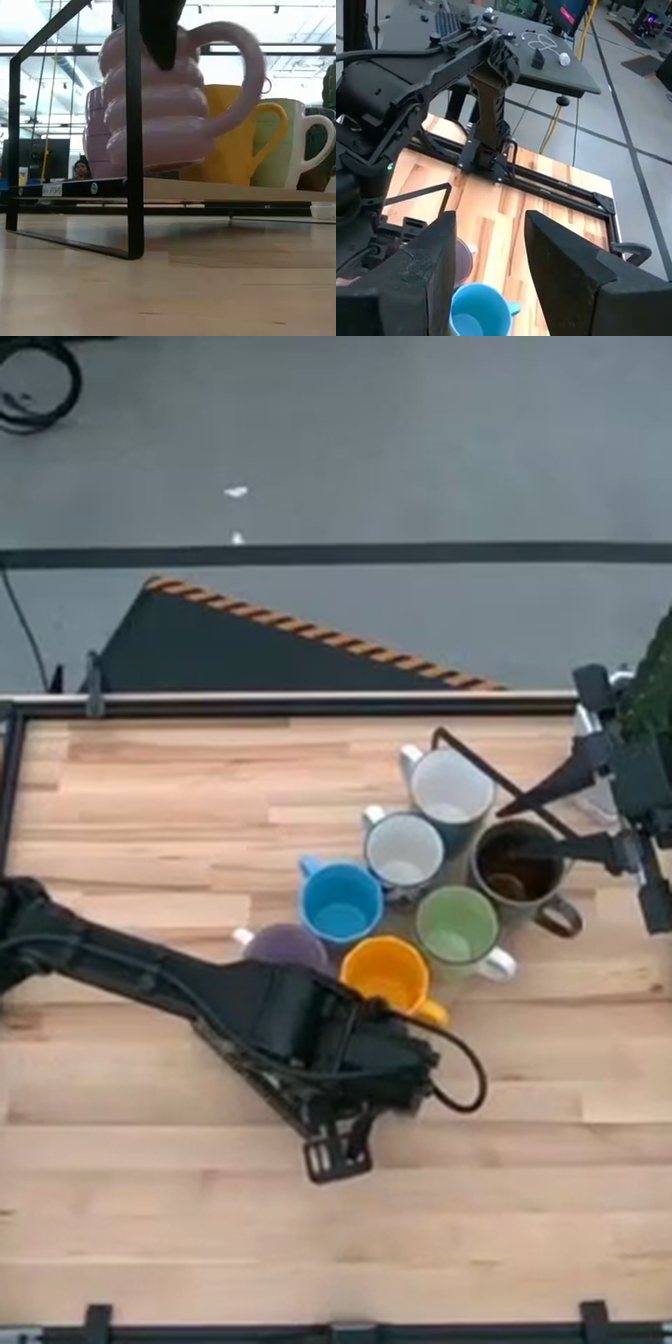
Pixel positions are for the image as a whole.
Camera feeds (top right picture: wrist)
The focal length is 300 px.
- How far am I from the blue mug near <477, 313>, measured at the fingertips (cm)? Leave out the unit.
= 39.0
